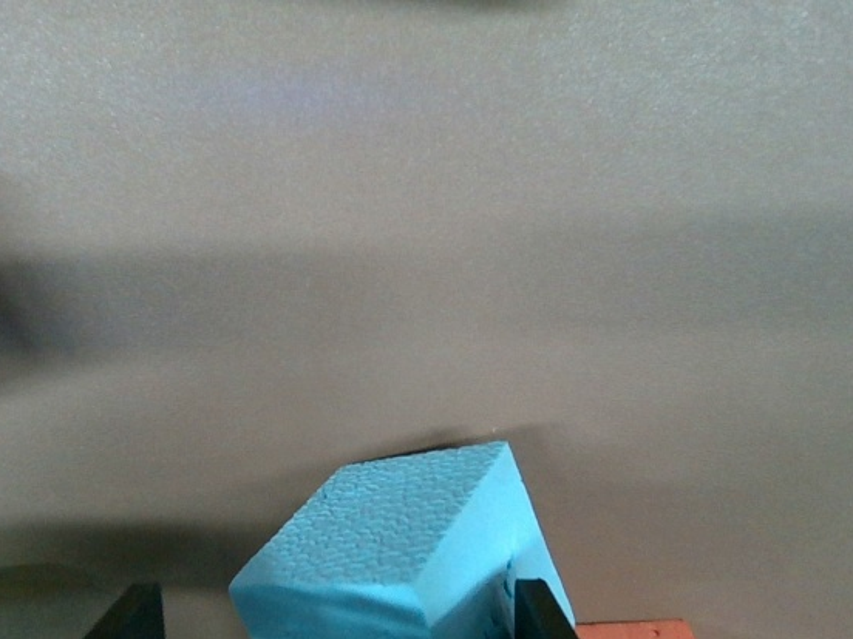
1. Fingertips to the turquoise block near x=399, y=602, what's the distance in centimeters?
Approximately 4.2 cm.
